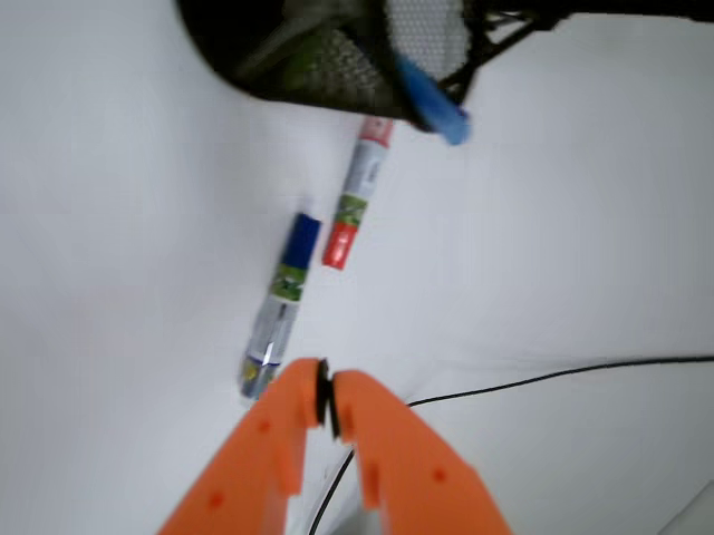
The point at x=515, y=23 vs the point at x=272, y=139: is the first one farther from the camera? Yes
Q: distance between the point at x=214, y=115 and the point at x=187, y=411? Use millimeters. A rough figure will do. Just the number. 167
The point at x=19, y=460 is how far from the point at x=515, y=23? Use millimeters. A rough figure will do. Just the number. 439
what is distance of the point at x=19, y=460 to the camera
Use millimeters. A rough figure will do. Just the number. 155
